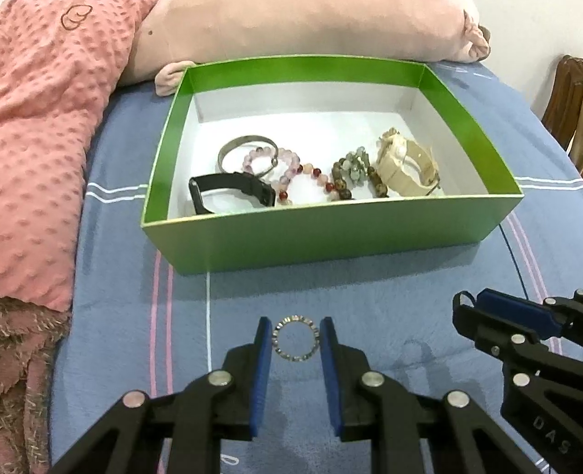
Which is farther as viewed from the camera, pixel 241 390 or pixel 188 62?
pixel 188 62

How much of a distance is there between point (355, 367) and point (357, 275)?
134mm

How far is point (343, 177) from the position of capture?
0.853 feet

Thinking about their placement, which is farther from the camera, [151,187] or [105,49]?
[105,49]

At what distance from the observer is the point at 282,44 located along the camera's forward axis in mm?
335

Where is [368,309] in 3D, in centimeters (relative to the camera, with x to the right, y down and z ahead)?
(5.7, 5.3, 20.0)

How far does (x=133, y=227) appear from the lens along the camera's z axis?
23.5cm

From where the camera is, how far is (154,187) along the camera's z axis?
170 millimetres

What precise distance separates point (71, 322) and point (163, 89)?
321mm

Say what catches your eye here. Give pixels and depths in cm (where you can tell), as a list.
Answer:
- small sparkly ring bracelet (280, 329)
- long pink pillow (303, 12): 30.0 cm
- black watch (230, 191): 25.2 cm
- wooden chair (570, 95)
- cream watch (409, 168)
- silver bangle (243, 145)

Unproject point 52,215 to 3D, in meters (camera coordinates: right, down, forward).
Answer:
(-0.210, -0.023, 0.183)

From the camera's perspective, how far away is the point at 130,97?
0.35m

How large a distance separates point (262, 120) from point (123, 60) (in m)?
0.24

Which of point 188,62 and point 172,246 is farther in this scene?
point 188,62

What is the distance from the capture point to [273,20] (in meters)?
0.31

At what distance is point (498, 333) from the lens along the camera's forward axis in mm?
105

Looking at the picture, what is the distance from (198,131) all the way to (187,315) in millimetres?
208

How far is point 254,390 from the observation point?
2.97 inches
